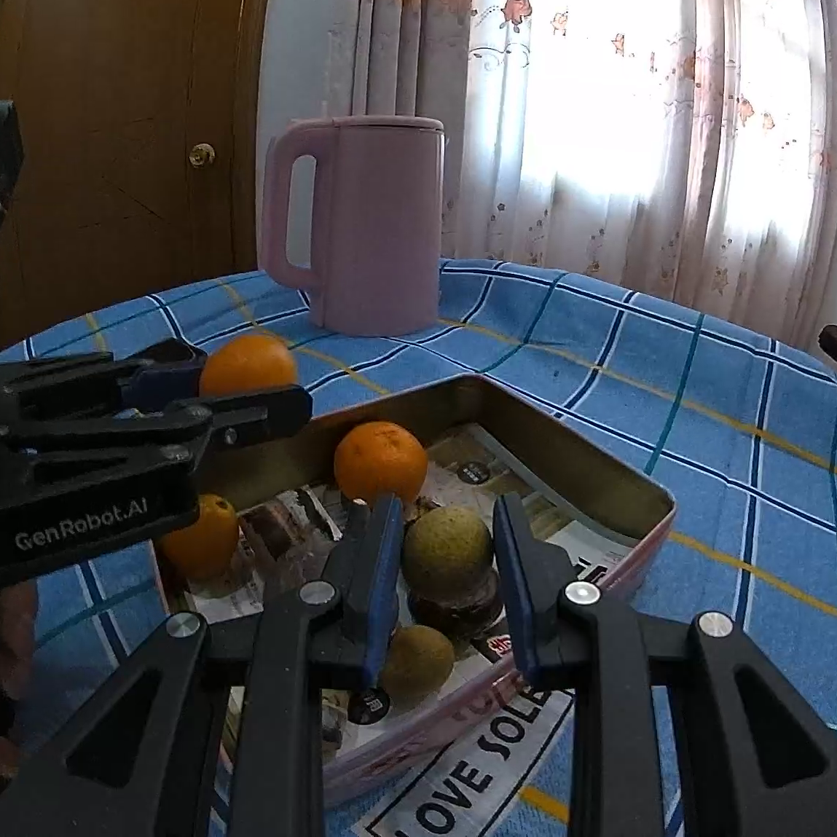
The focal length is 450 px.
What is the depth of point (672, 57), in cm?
94.0
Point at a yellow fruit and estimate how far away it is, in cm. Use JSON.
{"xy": [202, 549], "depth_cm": 15.5}
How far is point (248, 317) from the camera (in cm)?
43.4
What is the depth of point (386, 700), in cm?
13.2
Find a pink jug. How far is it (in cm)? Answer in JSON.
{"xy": [371, 276], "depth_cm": 41.2}
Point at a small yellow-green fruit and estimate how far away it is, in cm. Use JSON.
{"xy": [420, 657], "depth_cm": 13.1}
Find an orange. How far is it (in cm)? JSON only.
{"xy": [379, 457], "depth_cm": 21.0}
